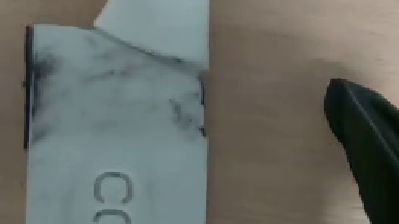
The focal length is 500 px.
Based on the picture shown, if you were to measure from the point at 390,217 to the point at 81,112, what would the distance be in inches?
2.65

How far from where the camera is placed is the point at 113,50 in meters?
0.116

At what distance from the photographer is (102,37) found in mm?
116

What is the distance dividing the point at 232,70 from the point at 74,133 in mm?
50

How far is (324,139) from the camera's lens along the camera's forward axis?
0.145m

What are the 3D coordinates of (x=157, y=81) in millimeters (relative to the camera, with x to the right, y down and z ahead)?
(-10, -7, 117)

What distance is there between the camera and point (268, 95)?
14.3cm

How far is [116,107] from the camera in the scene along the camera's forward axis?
4.50 inches

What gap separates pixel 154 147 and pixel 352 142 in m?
0.045

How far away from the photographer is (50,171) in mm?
110

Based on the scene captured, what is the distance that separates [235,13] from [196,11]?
0.86 inches

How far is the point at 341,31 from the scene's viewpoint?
0.490 ft

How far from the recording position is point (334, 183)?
5.70 inches

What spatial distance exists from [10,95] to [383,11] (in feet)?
0.354

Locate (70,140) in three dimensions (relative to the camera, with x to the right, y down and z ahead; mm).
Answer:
(-30, 7, 111)

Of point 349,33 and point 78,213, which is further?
point 349,33

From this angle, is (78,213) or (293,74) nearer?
(78,213)

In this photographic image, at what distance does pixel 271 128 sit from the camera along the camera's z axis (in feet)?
0.466

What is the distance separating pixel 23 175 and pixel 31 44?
0.117 ft

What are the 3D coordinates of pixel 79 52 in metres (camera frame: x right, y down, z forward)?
(-0.028, -0.014, 0.114)
